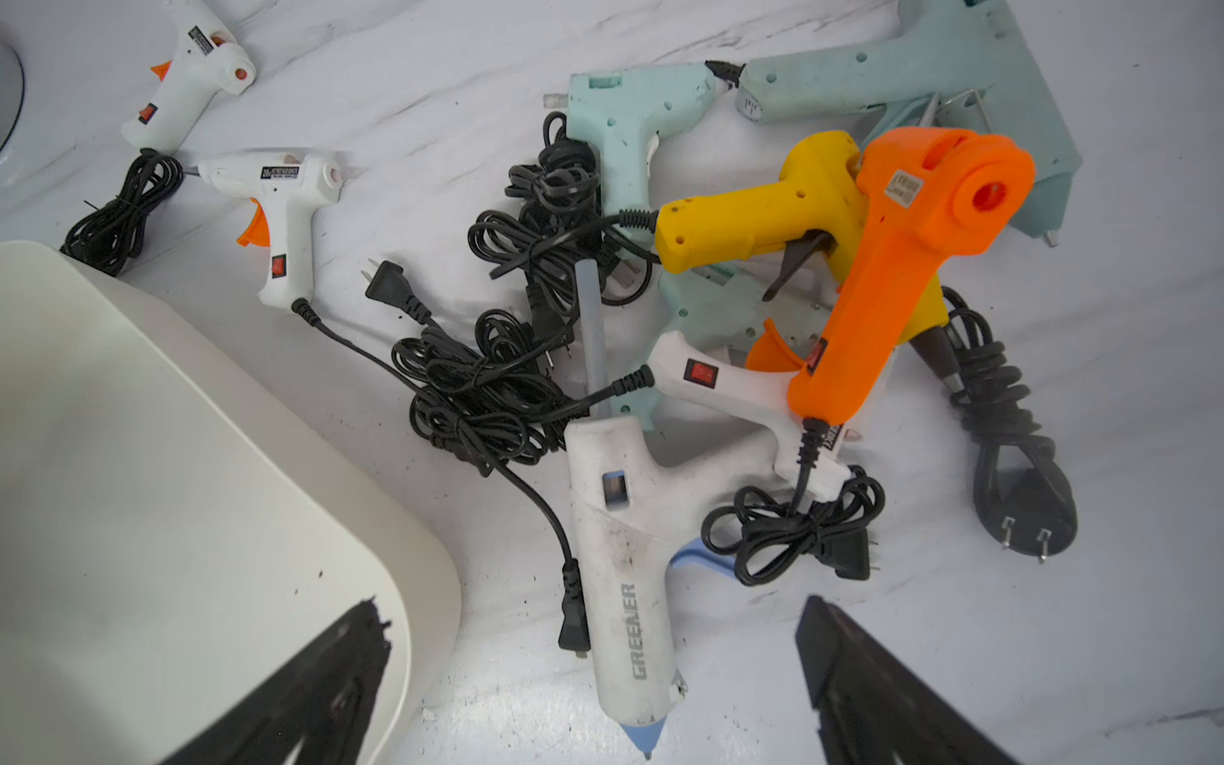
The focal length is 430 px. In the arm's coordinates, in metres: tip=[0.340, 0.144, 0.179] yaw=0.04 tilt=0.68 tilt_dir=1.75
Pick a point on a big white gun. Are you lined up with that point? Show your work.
Big white gun: pixel (622, 575)
Spot straight below the gripper: (624, 549)
Gap right in the image ≈ -0.001 m
Gap up in the image ≈ -0.012 m
Image right, in the arm's axes = (cos(yaw), sin(yaw)) = (cos(0.04), sin(0.04)) = (0.999, 0.040)
Image up, in the arm's axes = (-sin(yaw), cos(yaw)) = (-0.040, 0.999)
Move = gap right × image right + gap up × image up = -0.001 × (0.999, 0.040) + (-0.012) × (-0.040, 0.999) = (-0.001, -0.012) m
Target = tip + move = (0.340, 0.144) + (-0.001, -0.012) = (0.339, 0.132) m
Length of the move = √((-0.001)² + (-0.012)²) = 0.012 m
Lined up (within 0.02 m)? 0.012 < 0.02, so yes
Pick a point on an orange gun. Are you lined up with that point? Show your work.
Orange gun: pixel (880, 265)
Spot straight below the gripper: (624, 549)
Gap right in the image ≈ 0.100 m
Gap up in the image ≈ 0.106 m
Image right, in the arm's axes = (cos(yaw), sin(yaw)) = (cos(0.04), sin(0.04)) = (0.999, 0.040)
Image up, in the arm's axes = (-sin(yaw), cos(yaw)) = (-0.040, 0.999)
Move = gap right × image right + gap up × image up = 0.100 × (0.999, 0.040) + 0.106 × (-0.040, 0.999) = (0.096, 0.110) m
Target = tip + move = (0.340, 0.144) + (0.096, 0.110) = (0.436, 0.254) m
Length of the move = √(0.096² + 0.110²) = 0.146 m
Lined up (within 0.02 m)? 0.146 ≥ 0.02, so no
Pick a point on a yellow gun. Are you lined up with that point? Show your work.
Yellow gun: pixel (748, 225)
Spot straight below the gripper: (624, 549)
Gap right in the image ≈ 0.062 m
Gap up in the image ≈ 0.147 m
Image right, in the arm's axes = (cos(yaw), sin(yaw)) = (cos(0.04), sin(0.04)) = (0.999, 0.040)
Image up, in the arm's axes = (-sin(yaw), cos(yaw)) = (-0.040, 0.999)
Move = gap right × image right + gap up × image up = 0.062 × (0.999, 0.040) + 0.147 × (-0.040, 0.999) = (0.056, 0.149) m
Target = tip + move = (0.340, 0.144) + (0.056, 0.149) = (0.396, 0.293) m
Length of the move = √(0.056² + 0.149²) = 0.159 m
Lined up (within 0.02 m)? 0.159 ≥ 0.02, so no
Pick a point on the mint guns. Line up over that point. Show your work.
Mint guns: pixel (630, 126)
Spot straight below the gripper: (624, 549)
Gap right in the image ≈ 0.003 m
Gap up in the image ≈ 0.221 m
Image right, in the arm's axes = (cos(yaw), sin(yaw)) = (cos(0.04), sin(0.04)) = (0.999, 0.040)
Image up, in the arm's axes = (-sin(yaw), cos(yaw)) = (-0.040, 0.999)
Move = gap right × image right + gap up × image up = 0.003 × (0.999, 0.040) + 0.221 × (-0.040, 0.999) = (-0.006, 0.221) m
Target = tip + move = (0.340, 0.144) + (-0.006, 0.221) = (0.334, 0.365) m
Length of the move = √((-0.006)² + 0.221²) = 0.221 m
Lined up already (within 0.02 m)? 0.221 ≥ 0.02, so no
